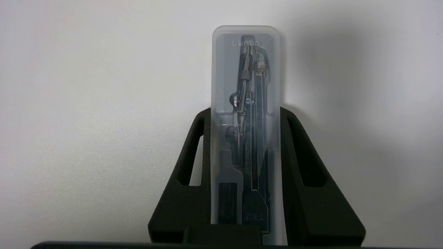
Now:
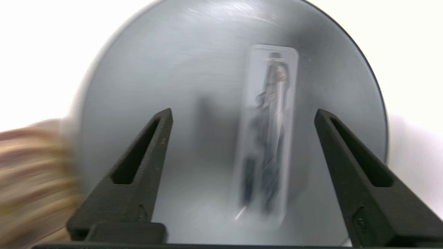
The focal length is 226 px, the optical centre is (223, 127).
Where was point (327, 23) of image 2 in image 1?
out of view
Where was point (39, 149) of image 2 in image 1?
out of view
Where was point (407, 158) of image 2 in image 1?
out of view
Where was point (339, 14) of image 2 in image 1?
out of view
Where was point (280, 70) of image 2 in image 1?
moved
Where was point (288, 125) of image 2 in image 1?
moved
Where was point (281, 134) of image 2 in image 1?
moved
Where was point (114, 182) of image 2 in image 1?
on the gripper
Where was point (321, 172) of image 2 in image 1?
out of view
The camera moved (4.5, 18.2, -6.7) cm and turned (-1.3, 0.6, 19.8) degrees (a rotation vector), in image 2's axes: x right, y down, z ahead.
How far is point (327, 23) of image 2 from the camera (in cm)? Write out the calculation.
Same point in image 1: out of view, so can't triangulate
Estimated depth ≈ 17.6 cm
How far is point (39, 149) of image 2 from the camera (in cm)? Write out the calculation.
Same point in image 1: out of view, so can't triangulate
Estimated depth ≈ 16.4 cm
